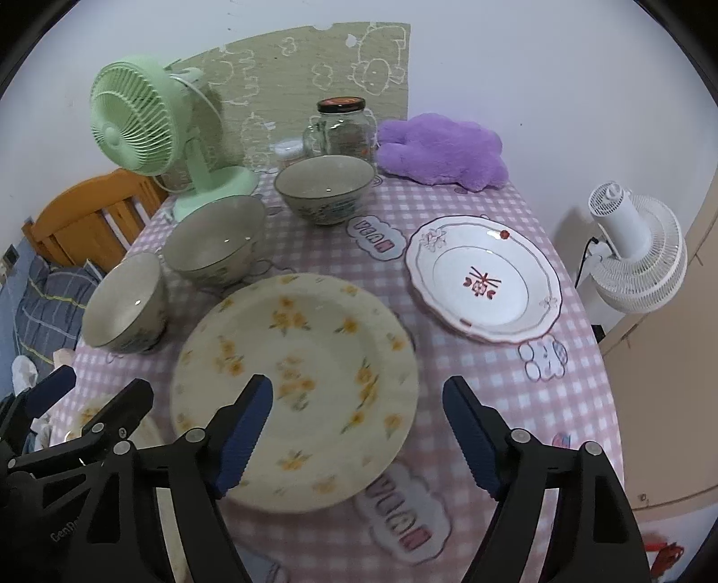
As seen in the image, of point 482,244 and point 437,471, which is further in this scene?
point 482,244

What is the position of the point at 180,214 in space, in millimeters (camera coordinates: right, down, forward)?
(-314, -165, 399)

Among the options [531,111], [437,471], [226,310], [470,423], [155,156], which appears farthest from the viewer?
[531,111]

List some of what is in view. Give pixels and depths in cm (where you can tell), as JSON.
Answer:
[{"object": "purple plush", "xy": [442, 150], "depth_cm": 36.9}, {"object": "white fan", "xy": [637, 251]}, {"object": "glass jar", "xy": [343, 128]}, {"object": "green fan", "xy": [144, 121]}, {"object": "red motif", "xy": [483, 280], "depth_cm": 28.5}]

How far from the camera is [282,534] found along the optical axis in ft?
0.505

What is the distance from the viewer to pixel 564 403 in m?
0.200

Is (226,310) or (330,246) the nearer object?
(226,310)

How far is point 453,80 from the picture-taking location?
1.101ft

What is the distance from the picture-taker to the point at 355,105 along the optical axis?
1.034 ft

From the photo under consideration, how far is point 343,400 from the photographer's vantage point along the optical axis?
21.3 centimetres

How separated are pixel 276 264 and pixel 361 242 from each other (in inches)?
4.21

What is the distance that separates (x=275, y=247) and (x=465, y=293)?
236mm

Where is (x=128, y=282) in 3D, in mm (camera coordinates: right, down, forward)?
(-275, -30, 248)

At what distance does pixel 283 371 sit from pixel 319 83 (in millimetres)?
461

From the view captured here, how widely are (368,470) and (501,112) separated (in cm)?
57.9

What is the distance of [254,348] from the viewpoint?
0.805 feet

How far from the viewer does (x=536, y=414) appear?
0.199 meters

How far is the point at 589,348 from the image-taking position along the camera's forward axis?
23.0 centimetres
